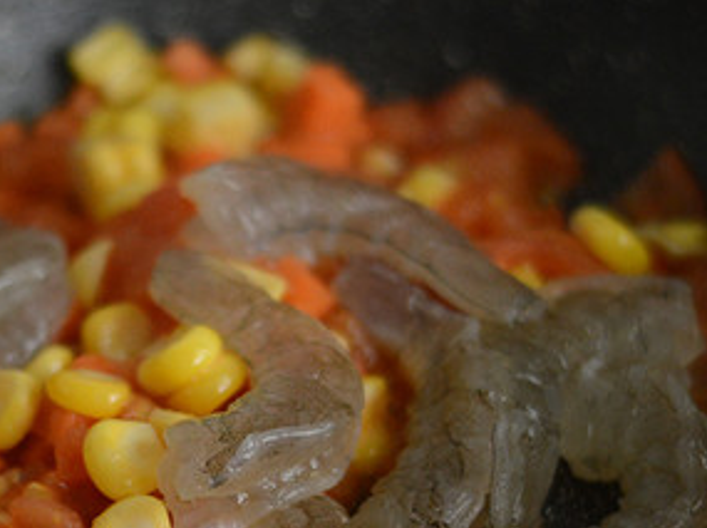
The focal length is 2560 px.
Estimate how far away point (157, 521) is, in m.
0.306
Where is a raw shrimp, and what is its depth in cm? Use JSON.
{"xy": [437, 464], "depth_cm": 31.3}
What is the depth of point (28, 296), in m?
0.340
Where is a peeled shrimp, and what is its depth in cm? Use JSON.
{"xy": [346, 231], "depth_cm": 34.3}
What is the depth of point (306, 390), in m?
0.312
